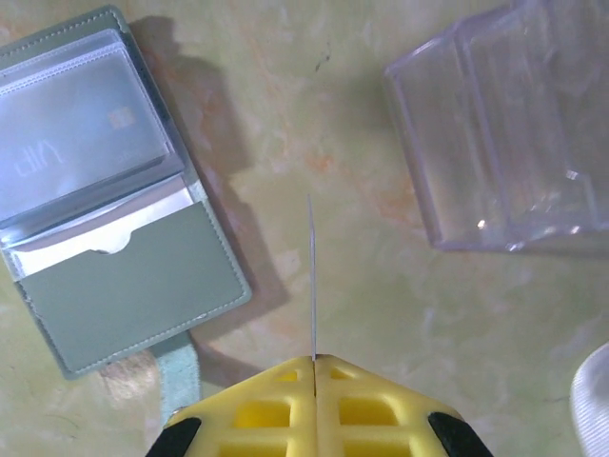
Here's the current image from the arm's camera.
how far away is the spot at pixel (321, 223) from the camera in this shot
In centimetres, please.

~20 centimetres.

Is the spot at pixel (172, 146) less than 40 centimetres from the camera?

Yep.

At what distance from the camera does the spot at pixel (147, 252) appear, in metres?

~0.19 metres.

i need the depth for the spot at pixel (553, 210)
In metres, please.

~0.22 metres.

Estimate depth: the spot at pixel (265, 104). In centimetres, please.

~19 centimetres.

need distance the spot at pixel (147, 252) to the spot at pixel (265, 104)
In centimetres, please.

~10 centimetres.

